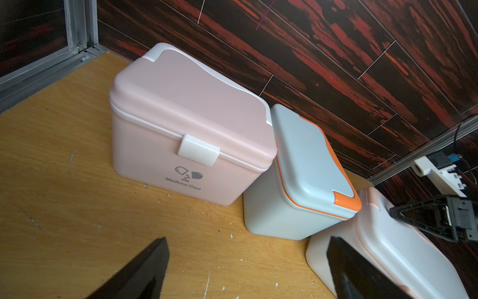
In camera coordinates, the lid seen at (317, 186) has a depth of 24cm.
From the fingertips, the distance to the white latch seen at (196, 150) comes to 14cm.
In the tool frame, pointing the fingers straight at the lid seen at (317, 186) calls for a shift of 10cm right and 6cm down.
